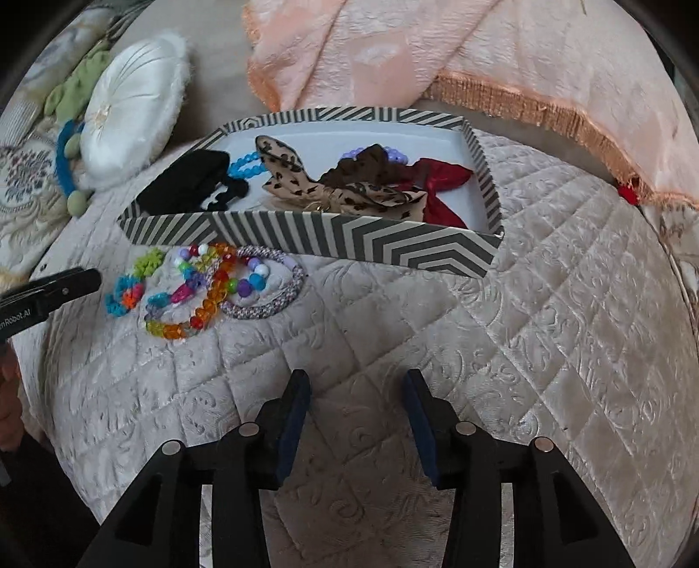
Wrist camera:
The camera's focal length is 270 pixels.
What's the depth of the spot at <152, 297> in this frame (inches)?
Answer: It's 5.8in away.
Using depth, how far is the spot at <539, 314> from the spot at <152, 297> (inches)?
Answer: About 9.8in.
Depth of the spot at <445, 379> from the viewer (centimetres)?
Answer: The spot at <445, 379> sits about 11.9cm away.
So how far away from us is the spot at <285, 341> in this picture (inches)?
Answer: 5.4in.
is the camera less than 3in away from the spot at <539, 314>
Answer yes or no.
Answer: no
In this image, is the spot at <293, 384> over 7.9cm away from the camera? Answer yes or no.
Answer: yes
